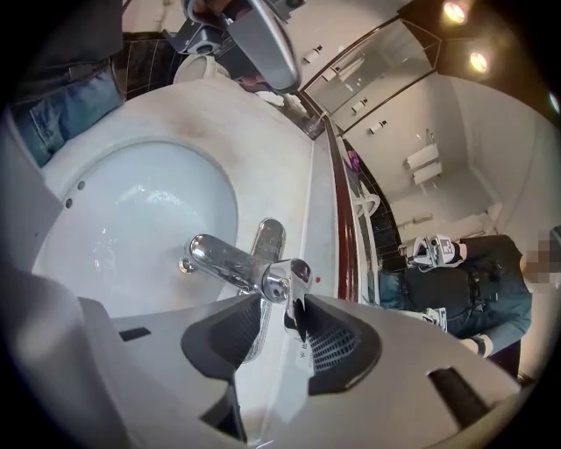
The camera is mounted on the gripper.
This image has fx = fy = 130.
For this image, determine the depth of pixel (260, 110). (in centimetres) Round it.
45 cm
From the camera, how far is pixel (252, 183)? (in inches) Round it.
12 in
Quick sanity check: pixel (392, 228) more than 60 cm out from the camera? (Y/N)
Y
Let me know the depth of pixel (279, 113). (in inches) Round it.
22 in
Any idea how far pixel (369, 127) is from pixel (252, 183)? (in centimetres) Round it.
132 cm
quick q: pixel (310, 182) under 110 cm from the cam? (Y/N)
Y
